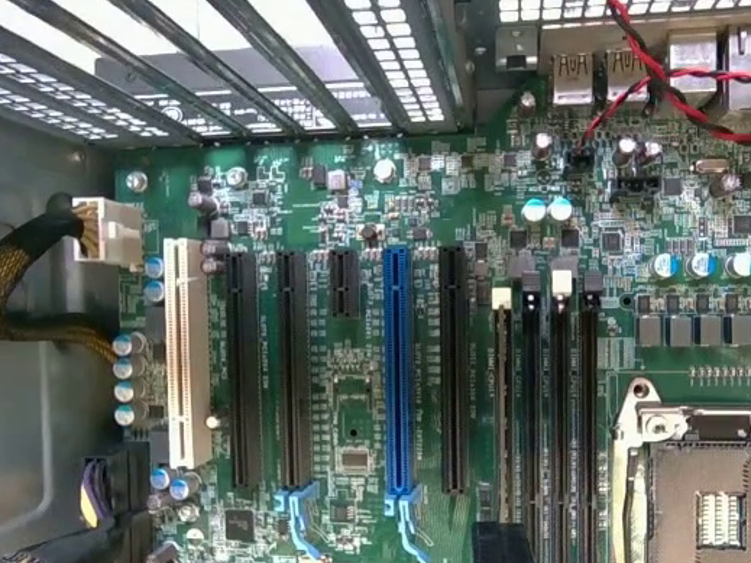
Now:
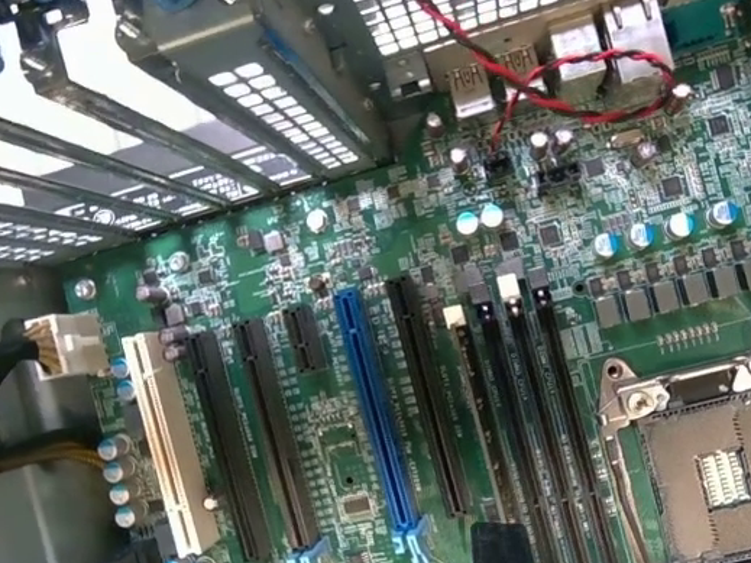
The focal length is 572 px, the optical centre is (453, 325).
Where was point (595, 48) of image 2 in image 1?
[711, 67]
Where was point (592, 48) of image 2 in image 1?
[708, 66]
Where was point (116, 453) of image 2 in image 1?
[130, 350]
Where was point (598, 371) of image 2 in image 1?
[624, 386]
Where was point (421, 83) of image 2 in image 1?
[529, 59]
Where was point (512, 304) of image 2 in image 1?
[559, 301]
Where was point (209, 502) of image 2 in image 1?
[211, 421]
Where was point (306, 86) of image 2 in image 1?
[431, 31]
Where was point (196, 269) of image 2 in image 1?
[251, 189]
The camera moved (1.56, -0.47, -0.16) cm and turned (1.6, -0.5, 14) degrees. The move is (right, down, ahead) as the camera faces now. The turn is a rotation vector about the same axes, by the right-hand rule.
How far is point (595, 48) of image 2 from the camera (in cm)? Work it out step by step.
In image 1: (711, 67)
Lens distortion: small
With the camera's turn undone = (711, 67) rotated by (-1.6, 0.5, -14) degrees = (646, 31)
Parallax in x = 646 − 595 = 51 px
Pixels from centre = 646 − 453 = 193 px
Depth = (focal length × move right − pixels from centre × move ahead) / parallax = (572 × 1.56 − 193 × (-0.16)) / 51 = (892.32 − (-30.88)) / 51 = 923.2 / 51 = 18.1 cm
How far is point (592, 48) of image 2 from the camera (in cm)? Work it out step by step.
In image 1: (708, 66)
Lens distortion: small
With the camera's turn undone = (708, 66) rotated by (-1.6, 0.5, -14) degrees = (643, 30)
Parallax in x = 643 − 592 = 51 px
Pixels from centre = 643 − 453 = 190 px
Depth = (focal length × move right − pixels from centre × move ahead) / parallax = (572 × 1.56 − 190 × (-0.16)) / 51 = (892.32 − (-30.4)) / 51 = 922.72 / 51 = 18.1 cm
